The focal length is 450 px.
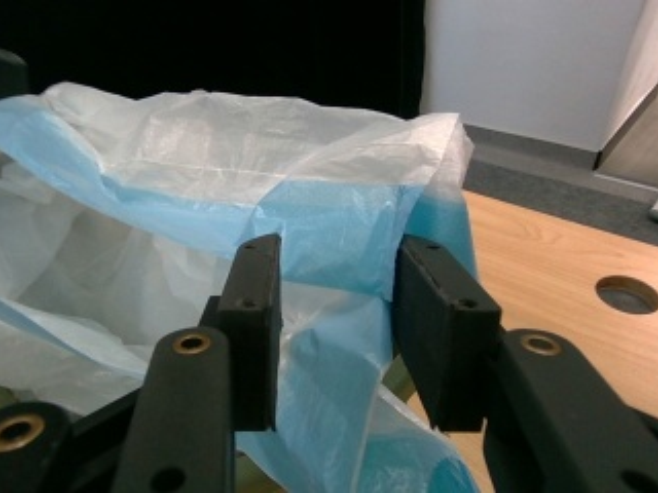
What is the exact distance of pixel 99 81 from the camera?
1.154m

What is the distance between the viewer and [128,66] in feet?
3.932

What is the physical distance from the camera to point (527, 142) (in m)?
1.809

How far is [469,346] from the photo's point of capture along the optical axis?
0.248ft

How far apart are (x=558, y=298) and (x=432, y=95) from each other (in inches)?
68.11

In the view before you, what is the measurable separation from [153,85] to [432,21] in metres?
1.141

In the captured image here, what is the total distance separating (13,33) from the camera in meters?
0.973

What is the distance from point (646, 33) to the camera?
154.4 centimetres

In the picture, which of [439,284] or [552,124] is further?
[552,124]

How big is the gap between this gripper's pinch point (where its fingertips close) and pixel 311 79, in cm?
165.5

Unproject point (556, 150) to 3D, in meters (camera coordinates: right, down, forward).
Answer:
(0.861, -0.364, 1.756)

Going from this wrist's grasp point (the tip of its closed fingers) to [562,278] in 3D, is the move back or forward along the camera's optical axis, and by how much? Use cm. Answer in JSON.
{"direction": "forward", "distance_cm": 33.0}

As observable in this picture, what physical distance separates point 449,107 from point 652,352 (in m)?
1.755

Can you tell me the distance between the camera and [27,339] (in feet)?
0.488

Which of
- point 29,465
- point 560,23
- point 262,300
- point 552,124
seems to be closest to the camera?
point 29,465

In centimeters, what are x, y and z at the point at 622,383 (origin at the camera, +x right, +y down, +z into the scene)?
(22.1, 10.3, 35.1)

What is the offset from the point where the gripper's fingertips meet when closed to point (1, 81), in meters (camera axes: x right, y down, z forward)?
(-0.166, -0.092, 0.099)

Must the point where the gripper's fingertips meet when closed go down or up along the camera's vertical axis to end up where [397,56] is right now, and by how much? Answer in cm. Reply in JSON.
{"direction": "up", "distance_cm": 63.9}

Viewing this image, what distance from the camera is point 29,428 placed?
53 millimetres

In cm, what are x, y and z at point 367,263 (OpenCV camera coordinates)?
(0.8, 0.4, 9.8)

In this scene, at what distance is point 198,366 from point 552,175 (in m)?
1.876

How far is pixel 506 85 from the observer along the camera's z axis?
175.1 cm

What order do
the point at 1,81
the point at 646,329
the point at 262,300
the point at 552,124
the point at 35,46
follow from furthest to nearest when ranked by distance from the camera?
the point at 552,124, the point at 35,46, the point at 646,329, the point at 1,81, the point at 262,300

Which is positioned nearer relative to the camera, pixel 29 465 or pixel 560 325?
pixel 29 465

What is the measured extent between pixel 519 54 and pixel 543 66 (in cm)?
9.8

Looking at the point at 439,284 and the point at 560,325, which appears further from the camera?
the point at 560,325

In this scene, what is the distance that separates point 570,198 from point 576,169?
194 millimetres
